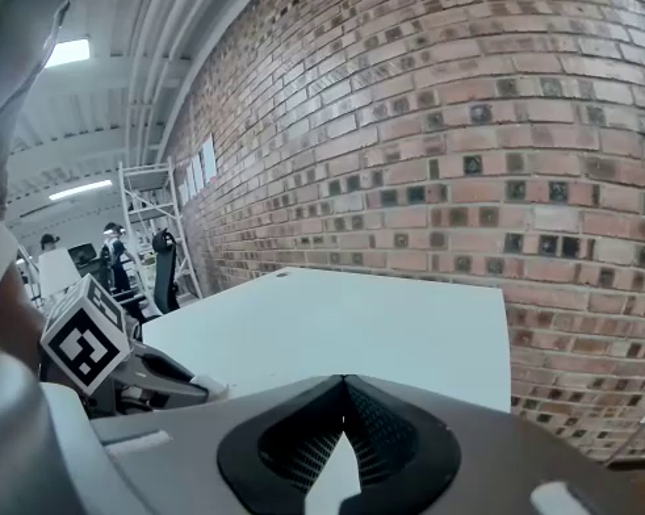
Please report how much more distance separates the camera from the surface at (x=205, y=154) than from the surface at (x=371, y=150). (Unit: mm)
784 millimetres
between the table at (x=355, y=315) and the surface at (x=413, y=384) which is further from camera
the table at (x=355, y=315)
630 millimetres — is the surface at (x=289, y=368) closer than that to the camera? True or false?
true
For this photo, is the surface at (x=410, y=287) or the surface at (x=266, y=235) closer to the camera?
the surface at (x=410, y=287)
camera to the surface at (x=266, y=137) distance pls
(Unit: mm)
818 millimetres
